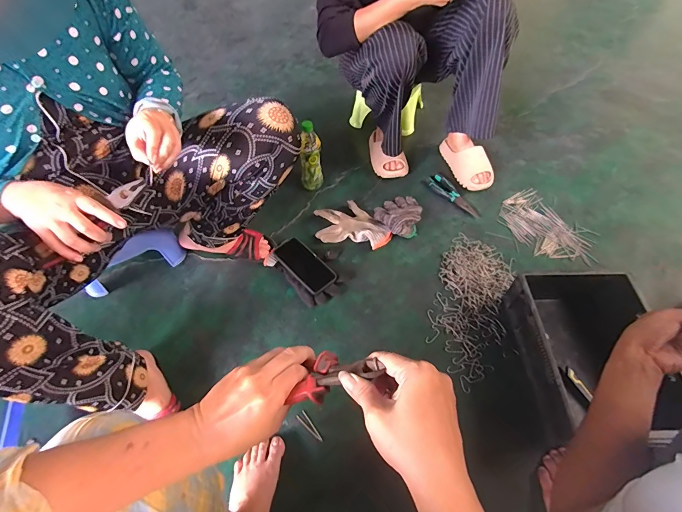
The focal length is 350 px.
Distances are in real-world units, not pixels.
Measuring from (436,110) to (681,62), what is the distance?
134.2cm

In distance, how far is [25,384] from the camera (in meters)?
0.478

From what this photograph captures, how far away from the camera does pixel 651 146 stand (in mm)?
1155

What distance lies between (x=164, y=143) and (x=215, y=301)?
0.456 meters

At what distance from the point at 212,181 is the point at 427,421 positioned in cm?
60.4

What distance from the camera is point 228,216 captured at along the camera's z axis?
825 millimetres

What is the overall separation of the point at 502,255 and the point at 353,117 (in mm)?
721

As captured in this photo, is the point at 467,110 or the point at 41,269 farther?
the point at 467,110

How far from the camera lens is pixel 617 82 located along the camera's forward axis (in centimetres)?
137.0

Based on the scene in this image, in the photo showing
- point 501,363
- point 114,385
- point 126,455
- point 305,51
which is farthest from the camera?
point 305,51

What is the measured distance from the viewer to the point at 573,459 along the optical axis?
448 mm

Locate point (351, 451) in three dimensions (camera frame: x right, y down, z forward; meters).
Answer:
(0.022, 0.386, 0.695)

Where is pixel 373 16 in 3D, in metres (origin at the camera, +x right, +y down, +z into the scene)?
(0.074, -0.544, 0.802)

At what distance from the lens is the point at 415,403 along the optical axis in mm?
258

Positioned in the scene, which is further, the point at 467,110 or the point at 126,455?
the point at 467,110

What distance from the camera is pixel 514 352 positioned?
78.8 cm

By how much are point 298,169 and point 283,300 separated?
429 millimetres

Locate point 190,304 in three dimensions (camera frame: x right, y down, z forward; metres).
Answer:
(-0.373, 0.121, 0.876)

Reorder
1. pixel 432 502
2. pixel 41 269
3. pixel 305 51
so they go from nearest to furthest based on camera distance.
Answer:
pixel 432 502
pixel 41 269
pixel 305 51

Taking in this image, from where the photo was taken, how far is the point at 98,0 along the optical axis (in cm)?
56.5

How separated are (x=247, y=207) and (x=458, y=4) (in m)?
0.725

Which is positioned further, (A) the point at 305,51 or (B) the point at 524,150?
(A) the point at 305,51

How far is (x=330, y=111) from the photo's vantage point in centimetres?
133.3
